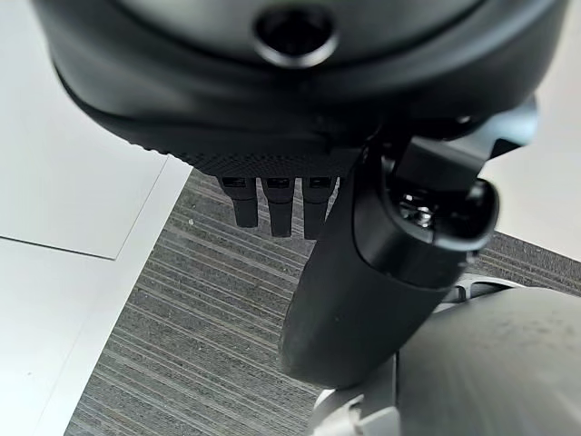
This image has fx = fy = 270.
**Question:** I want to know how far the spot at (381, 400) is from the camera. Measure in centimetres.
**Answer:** 8.6 centimetres

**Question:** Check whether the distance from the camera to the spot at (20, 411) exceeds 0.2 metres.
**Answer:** yes

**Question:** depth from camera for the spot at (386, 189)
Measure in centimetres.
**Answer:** 6.2 centimetres

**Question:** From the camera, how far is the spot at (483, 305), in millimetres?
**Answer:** 103 millimetres

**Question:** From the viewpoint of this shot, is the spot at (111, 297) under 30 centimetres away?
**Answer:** no

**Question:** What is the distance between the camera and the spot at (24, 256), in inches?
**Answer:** 15.0 inches

